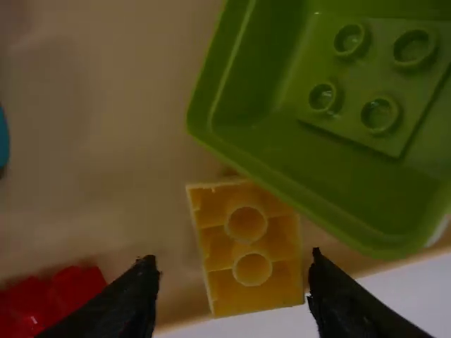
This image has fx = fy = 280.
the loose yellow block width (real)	3 cm
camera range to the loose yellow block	9 cm
